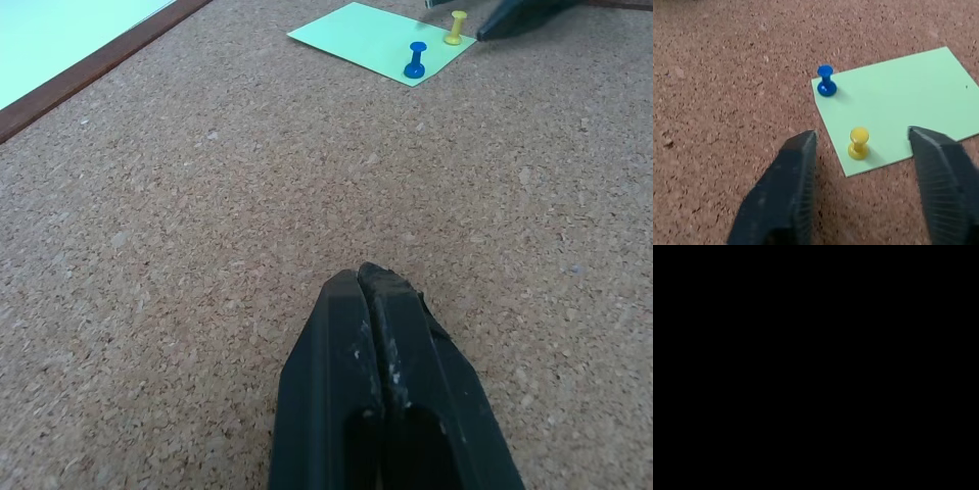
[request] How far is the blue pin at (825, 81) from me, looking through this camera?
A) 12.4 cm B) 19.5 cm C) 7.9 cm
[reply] A
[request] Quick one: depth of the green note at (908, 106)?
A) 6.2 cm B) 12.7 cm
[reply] B
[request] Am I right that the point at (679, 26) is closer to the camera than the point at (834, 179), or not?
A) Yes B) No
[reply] B
